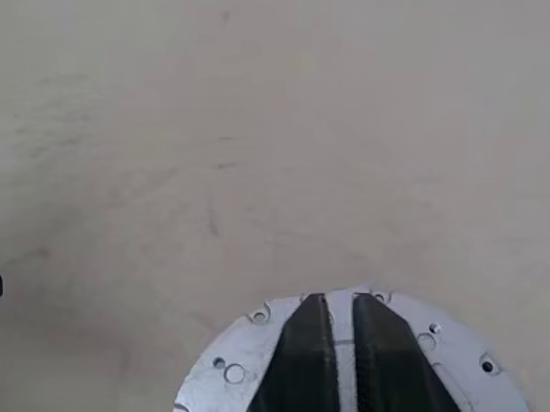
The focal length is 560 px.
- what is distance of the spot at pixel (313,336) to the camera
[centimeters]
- It's 8.3 centimeters away.
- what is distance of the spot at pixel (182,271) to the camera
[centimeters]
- It's 21.6 centimeters away.
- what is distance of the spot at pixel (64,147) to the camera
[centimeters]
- It's 25.6 centimeters away.
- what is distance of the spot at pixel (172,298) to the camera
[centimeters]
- It's 20.8 centimeters away.
